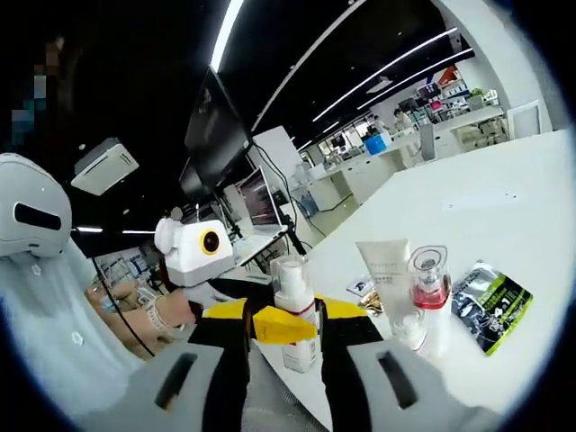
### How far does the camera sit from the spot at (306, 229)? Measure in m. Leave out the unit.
2.50

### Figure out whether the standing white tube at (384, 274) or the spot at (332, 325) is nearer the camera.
spot at (332, 325)

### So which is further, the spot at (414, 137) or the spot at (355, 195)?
spot at (355, 195)

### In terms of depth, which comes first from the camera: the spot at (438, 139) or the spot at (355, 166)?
spot at (438, 139)

